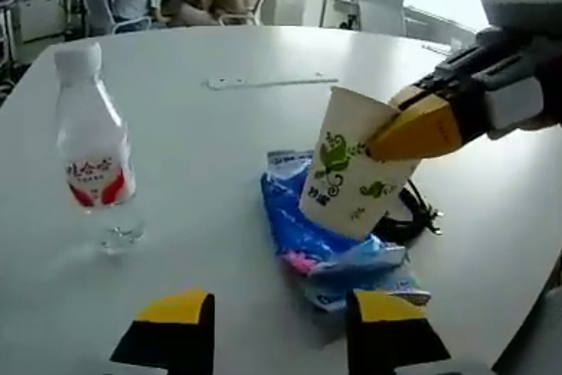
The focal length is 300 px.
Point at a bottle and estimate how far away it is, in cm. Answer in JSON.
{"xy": [94, 150], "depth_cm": 16.9}
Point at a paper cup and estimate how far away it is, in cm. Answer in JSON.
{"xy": [350, 189], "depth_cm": 16.6}
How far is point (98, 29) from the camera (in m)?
1.859
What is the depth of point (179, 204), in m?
0.292
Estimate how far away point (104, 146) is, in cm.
17.4
